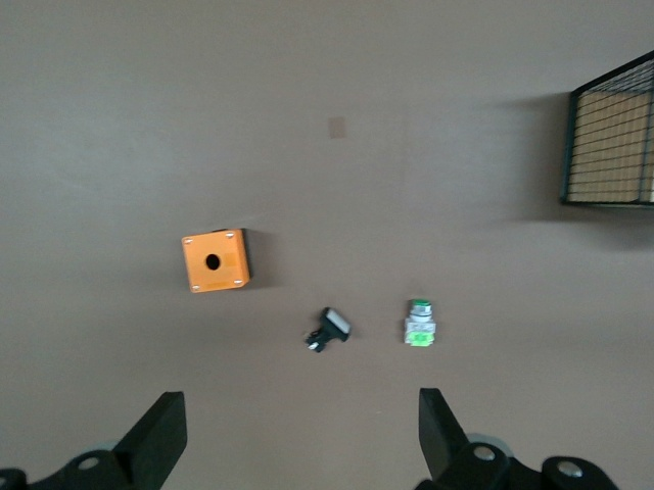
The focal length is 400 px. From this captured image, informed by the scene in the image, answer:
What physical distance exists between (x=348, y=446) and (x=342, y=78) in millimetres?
554

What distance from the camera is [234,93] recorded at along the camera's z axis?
55.8cm

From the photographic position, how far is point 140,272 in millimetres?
595

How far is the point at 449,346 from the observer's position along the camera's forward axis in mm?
593

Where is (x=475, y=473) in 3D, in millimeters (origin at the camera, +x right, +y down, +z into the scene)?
(36, 55, 97)

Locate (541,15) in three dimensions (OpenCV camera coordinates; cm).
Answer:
(28.5, -31.7, 53.1)

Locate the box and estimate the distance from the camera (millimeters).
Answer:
(215, 260), 528 millimeters

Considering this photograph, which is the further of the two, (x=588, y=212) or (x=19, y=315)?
(x=19, y=315)

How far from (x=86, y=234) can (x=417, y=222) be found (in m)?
0.493

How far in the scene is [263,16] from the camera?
1.785ft

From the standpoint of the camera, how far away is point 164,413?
132 mm

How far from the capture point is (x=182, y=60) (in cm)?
55.5

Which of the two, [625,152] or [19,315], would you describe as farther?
[19,315]

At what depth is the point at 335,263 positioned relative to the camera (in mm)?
583

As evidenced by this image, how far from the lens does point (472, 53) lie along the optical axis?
1.773 ft

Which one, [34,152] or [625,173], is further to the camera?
[34,152]

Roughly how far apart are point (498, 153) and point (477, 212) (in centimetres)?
8.7

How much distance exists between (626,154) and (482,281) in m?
0.234
